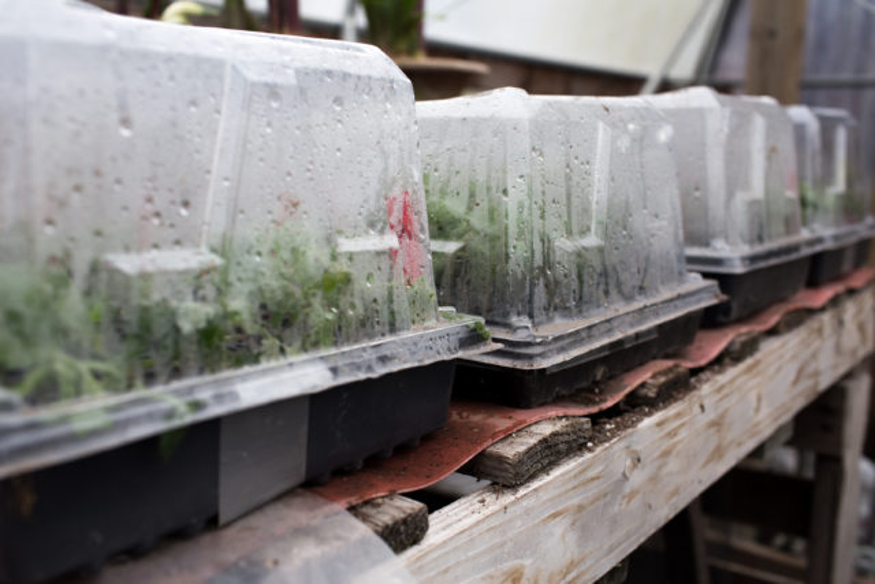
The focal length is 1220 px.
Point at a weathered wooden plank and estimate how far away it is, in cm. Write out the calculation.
Pixel: (529, 450)
Endpoints: (468, 473), (591, 424)
Apparent span = sqrt((591 - 468)**2 + (473 - 424)**2) = 132 px
True span ~ 11.9 cm
Depth = focal length * true span / apparent span = 1220 * 11.9 / 132 = 110.0 cm
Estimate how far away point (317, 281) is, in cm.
96.3
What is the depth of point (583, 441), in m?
1.16
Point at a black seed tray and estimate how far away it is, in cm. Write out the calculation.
Pixel: (576, 374)
Endpoints: (455, 395), (693, 335)
Apparent span = sqrt((693 - 455)**2 + (395 - 335)**2) = 245 px
True span ~ 24.3 cm
Depth = focal length * true span / apparent span = 1220 * 24.3 / 245 = 121.0 cm
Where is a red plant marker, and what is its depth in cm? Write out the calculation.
Pixel: (406, 238)
Endpoints: (395, 196), (414, 281)
Apparent span = sqrt((414 - 395)**2 + (281 - 196)**2) = 87 px
True span ~ 7.5 cm
Depth = focal length * true span / apparent span = 1220 * 7.5 / 87 = 105.2 cm
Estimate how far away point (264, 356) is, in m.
0.92
